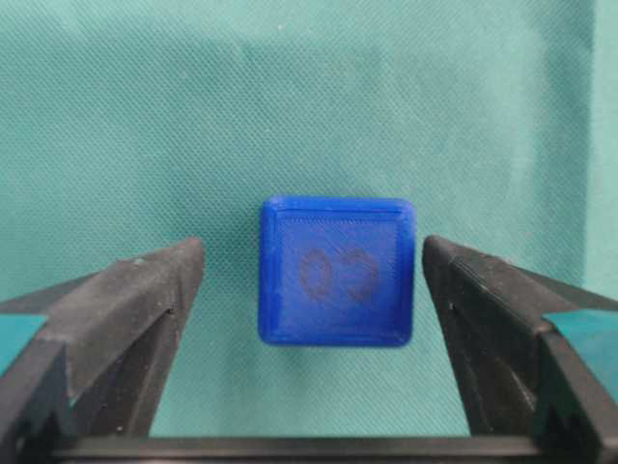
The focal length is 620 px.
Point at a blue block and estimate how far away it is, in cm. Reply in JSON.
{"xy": [335, 272], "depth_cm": 15.3}
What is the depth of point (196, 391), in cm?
19.6
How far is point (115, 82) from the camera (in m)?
0.193
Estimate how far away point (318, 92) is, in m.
0.195
